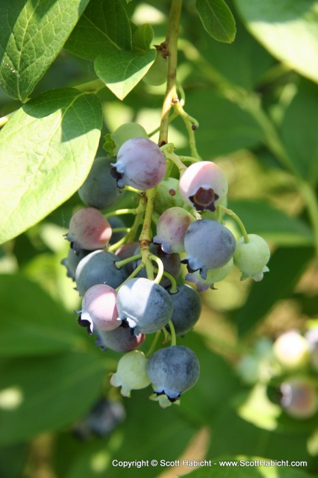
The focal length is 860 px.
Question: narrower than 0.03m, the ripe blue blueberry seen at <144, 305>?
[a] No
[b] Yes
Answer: b

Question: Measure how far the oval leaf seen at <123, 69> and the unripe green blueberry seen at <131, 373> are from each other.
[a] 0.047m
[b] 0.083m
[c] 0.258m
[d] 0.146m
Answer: b

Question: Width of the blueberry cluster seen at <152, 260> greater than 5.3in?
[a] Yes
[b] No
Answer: b

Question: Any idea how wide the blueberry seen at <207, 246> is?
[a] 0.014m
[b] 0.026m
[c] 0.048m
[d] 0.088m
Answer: a

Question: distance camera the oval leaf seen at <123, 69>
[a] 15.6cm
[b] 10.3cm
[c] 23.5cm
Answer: c

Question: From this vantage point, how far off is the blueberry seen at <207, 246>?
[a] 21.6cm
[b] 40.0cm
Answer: a

